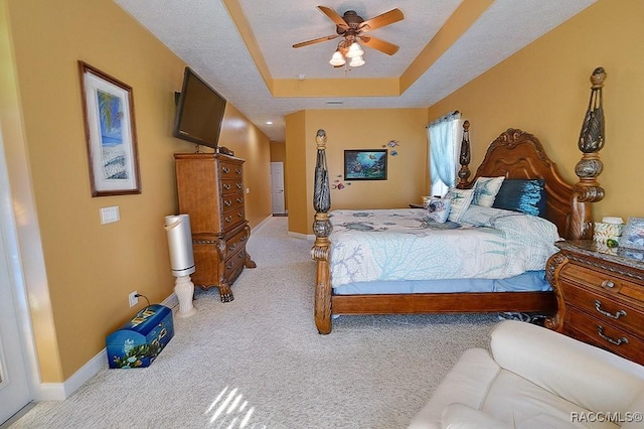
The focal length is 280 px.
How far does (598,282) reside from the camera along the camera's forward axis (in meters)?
1.68

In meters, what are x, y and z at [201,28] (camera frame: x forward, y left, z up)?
(2.46, 1.08, 1.66)

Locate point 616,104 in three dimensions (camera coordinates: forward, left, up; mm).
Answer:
(2033, -2174, 814)

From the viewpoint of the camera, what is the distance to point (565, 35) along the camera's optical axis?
7.98 feet

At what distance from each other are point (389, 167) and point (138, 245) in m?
4.48

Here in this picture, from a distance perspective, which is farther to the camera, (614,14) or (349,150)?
(349,150)

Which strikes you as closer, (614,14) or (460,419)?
(460,419)

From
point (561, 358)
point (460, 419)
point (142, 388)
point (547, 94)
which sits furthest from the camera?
point (547, 94)

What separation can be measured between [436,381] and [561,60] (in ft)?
9.58

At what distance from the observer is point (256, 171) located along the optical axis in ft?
22.9

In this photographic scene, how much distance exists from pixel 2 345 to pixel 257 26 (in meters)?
3.21

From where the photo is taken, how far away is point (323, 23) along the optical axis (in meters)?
2.89

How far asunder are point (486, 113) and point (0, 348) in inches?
191

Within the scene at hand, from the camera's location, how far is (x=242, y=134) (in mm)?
5605

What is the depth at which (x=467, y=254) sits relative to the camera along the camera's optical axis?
87.6 inches

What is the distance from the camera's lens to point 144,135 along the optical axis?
2.51 meters

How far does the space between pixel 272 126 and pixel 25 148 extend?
5.90 metres

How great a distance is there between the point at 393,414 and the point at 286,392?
633 mm

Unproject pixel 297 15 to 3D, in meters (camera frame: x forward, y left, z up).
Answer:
(2.72, 0.24, 1.96)

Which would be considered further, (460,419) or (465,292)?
(465,292)

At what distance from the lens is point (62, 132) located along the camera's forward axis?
5.54 ft

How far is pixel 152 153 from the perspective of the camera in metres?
2.63

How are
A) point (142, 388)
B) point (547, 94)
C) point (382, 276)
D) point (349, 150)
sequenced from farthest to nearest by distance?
1. point (349, 150)
2. point (547, 94)
3. point (382, 276)
4. point (142, 388)
